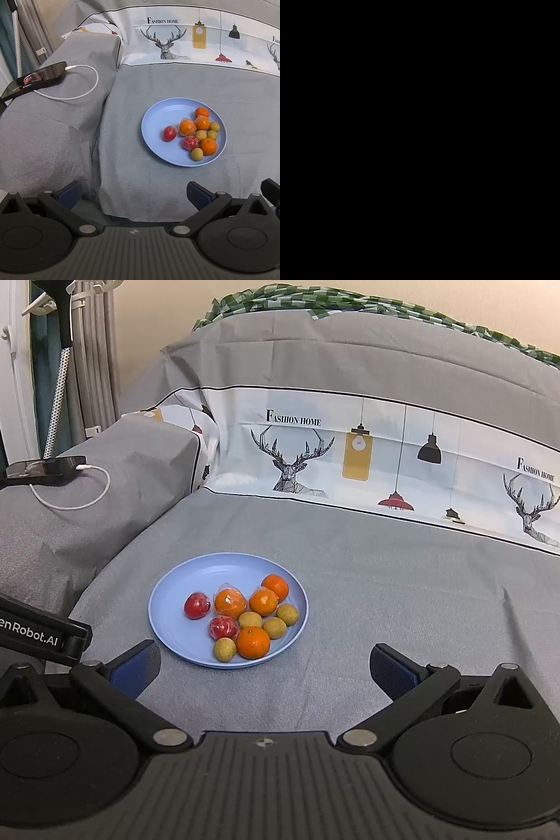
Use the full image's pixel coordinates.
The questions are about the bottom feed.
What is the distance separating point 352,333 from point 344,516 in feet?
1.425

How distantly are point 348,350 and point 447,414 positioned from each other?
0.856 feet

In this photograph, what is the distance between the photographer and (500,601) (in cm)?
43.7

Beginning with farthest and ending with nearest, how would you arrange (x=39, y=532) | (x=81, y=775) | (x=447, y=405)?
1. (x=447, y=405)
2. (x=39, y=532)
3. (x=81, y=775)

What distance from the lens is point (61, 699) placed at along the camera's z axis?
0.069 metres

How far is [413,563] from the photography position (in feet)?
1.673

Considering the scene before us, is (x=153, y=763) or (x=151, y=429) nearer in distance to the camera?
(x=153, y=763)

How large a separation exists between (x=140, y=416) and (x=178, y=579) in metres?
0.380

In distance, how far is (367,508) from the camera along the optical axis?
0.655 m

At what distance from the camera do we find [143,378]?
0.707 metres

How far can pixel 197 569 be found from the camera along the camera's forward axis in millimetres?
449

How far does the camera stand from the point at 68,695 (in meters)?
0.070

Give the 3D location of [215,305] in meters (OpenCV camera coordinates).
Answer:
(-0.175, -0.736, 0.698)

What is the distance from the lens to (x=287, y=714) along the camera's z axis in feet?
0.976

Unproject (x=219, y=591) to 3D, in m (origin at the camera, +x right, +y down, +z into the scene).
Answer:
(-0.073, 0.037, 0.385)

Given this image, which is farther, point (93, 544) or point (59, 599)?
point (93, 544)

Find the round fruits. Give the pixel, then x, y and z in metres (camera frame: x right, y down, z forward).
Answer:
(253, 642), at (-0.028, 0.089, 0.338)
